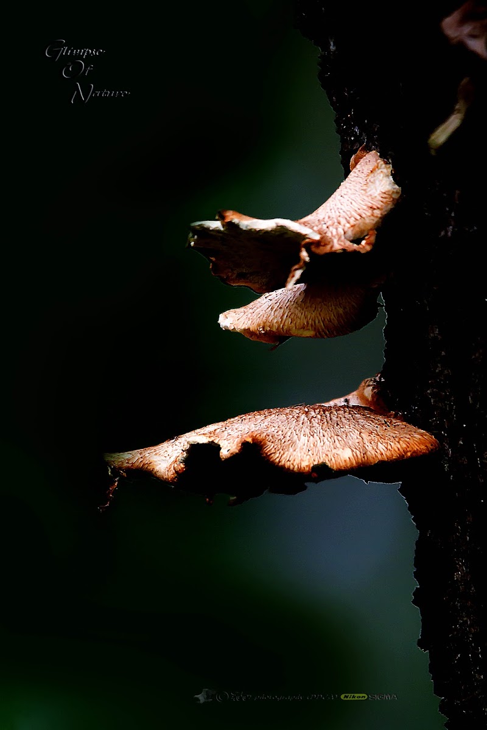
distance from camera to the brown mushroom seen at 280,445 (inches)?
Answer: Along the camera's viewing axis, the brown mushroom seen at 280,445 is 7.3 in out.
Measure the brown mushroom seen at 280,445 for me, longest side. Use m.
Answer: Along its longest axis, the brown mushroom seen at 280,445 measures 0.075 m.
